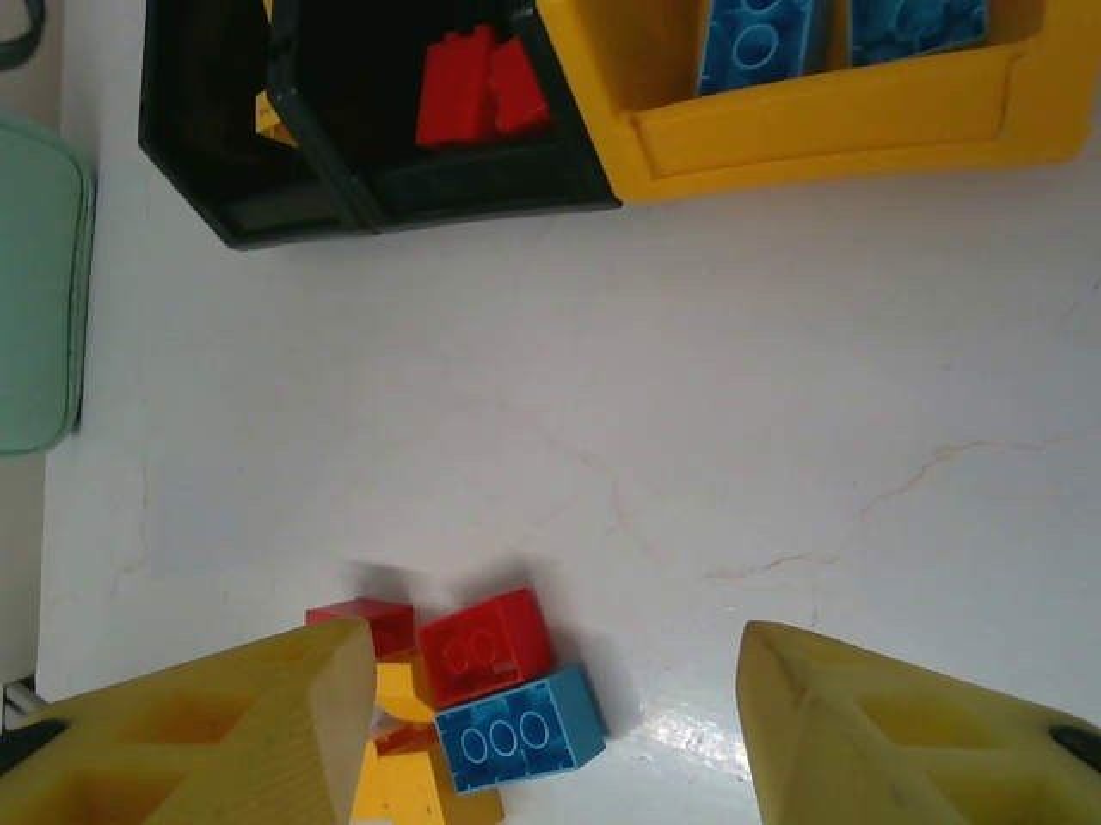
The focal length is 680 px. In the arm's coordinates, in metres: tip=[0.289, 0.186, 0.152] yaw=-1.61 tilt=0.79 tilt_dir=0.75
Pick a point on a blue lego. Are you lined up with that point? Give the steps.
Blue lego: pixel (541, 729)
Where the gripper would land if it went straight down: (820, 544)
Error right in the image ≈ -0.092 m
Error up in the image ≈ -0.072 m
Image right, in the arm's axes = (cos(yaw), sin(yaw)) = (cos(-1.61), sin(-1.61)) = (-0.039, -0.999)
Image up, in the arm's axes = (-sin(yaw), cos(yaw)) = (0.999, -0.039)
Move = error right × image right + error up × image up = -0.092 × (-0.039, -0.999) + (-0.072) × (0.999, -0.039) = (-0.068, 0.095) m
New position = tip + move = (0.289, 0.186) + (-0.068, 0.095) = (0.221, 0.281) m
Distance to move = √((-0.068)² + 0.095²) = 0.117 m
Lined up (within 0.02 m)? 0.117 ≥ 0.02, so no
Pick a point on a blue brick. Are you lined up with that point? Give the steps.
Blue brick: pixel (888, 30)
Where the gripper would land if it went straight down: (820, 544)
Error right in the image ≈ 0.025 m
Error up in the image ≈ 0.147 m
Image right, in the arm's axes = (cos(yaw), sin(yaw)) = (cos(-1.61), sin(-1.61)) = (-0.039, -0.999)
Image up, in the arm's axes = (-sin(yaw), cos(yaw)) = (0.999, -0.039)
Move = error right × image right + error up × image up = 0.025 × (-0.039, -0.999) + 0.147 × (0.999, -0.039) = (0.146, -0.031) m
New position = tip + move = (0.289, 0.186) + (0.146, -0.031) = (0.435, 0.155) m
Distance to move = √(0.146² + (-0.031)²) = 0.149 m
Lined up (within 0.02 m)? 0.149 ≥ 0.02, so no
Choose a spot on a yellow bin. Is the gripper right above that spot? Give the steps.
Yellow bin: pixel (1003, 103)
Where the gripper would land if it went straight down: (820, 544)
Error right in the image ≈ 0.052 m
Error up in the image ≈ 0.106 m
Image right, in the arm's axes = (cos(yaw), sin(yaw)) = (cos(-1.61), sin(-1.61)) = (-0.039, -0.999)
Image up, in the arm's axes = (-sin(yaw), cos(yaw)) = (0.999, -0.039)
Move = error right × image right + error up × image up = 0.052 × (-0.039, -0.999) + 0.106 × (0.999, -0.039) = (0.104, -0.056) m
New position = tip + move = (0.289, 0.186) + (0.104, -0.056) = (0.393, 0.130) m
Distance to move = √(0.104² + (-0.056)²) = 0.118 m
Lined up (within 0.02 m)? 0.118 ≥ 0.02, so no
